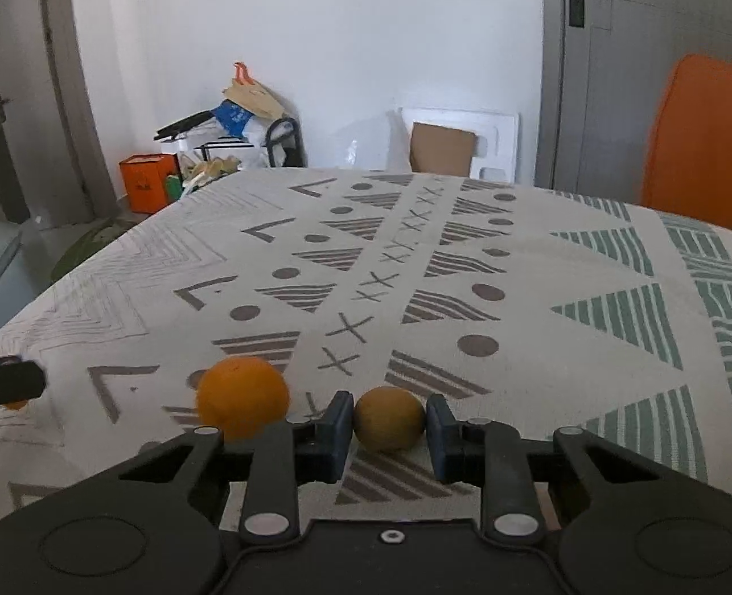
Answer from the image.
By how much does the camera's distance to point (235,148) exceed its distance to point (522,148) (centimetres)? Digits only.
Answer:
26.2
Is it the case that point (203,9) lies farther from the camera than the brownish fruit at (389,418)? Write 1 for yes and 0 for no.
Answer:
1
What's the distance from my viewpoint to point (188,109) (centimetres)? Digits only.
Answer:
191.3
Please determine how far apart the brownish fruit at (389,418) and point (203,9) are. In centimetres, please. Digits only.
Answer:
214.0
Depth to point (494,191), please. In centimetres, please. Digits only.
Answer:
34.5
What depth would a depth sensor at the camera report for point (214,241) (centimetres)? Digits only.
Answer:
32.1
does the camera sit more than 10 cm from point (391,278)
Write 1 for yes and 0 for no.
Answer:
1
